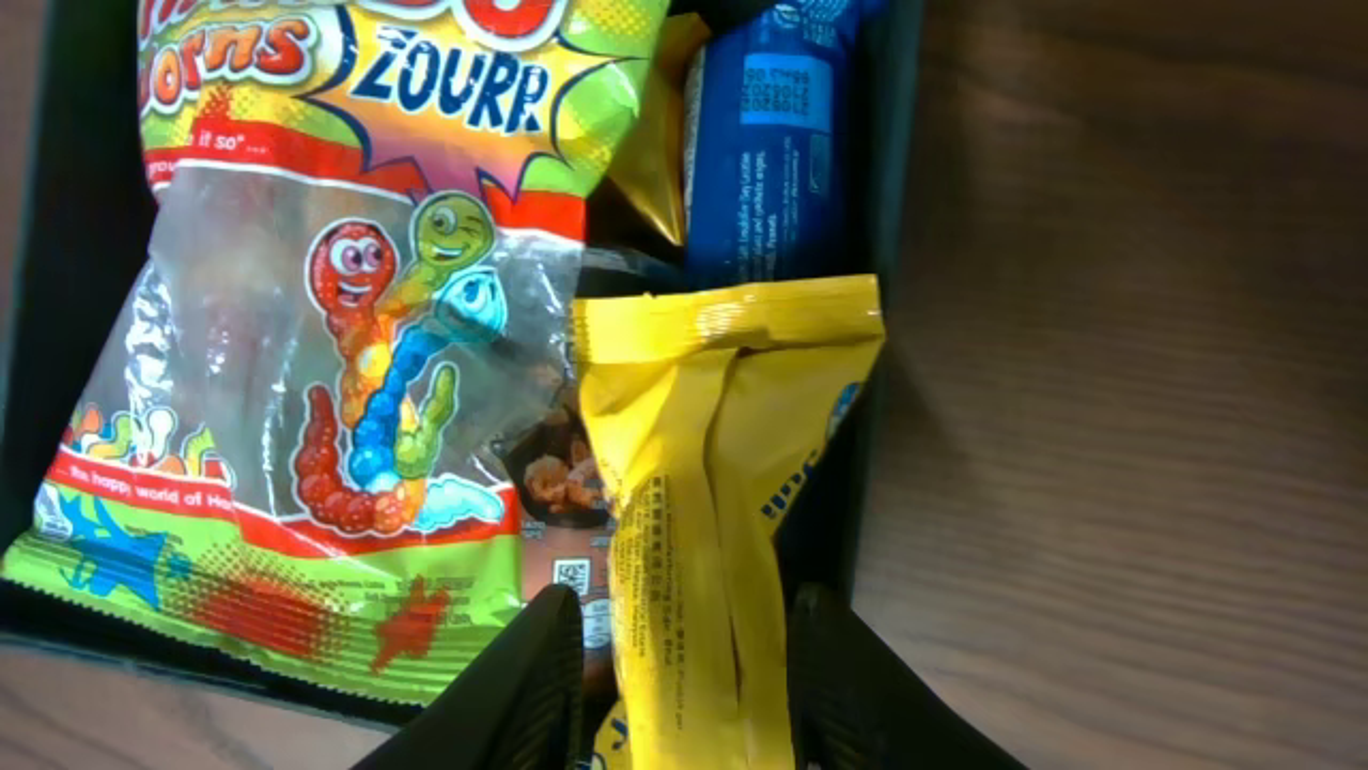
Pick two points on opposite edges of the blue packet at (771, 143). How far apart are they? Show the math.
True span ≈ 3.7 cm
Edges: (687, 140), (843, 146)
Span in the image = √((843 - 687)² + (146 - 140)²) = 156 px
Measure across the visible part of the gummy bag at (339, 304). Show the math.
True span ≈ 8.6 cm
Edges: (147, 258), (562, 359)
Span in the image = √((562 - 147)² + (359 - 258)²) = 427 px
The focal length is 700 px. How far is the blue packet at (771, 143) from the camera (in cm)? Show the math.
Distance = focal length · true span / span in the image = 700 · 3.7 / 156 = 16.6 cm
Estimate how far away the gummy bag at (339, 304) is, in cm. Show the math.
Distance = focal length · true span / span in the image = 700 · 8.6 / 427 = 14.1 cm
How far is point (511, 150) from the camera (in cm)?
14.1
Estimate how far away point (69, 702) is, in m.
0.25
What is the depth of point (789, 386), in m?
0.12
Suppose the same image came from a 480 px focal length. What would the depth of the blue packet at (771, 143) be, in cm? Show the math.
Distance = focal length · true span / span in the image = 480 · 3.7 / 156 = 11.4 cm
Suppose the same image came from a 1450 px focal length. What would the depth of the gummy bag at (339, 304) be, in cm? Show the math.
Distance = focal length · true span / span in the image = 1450 · 8.6 / 427 = 29.2 cm
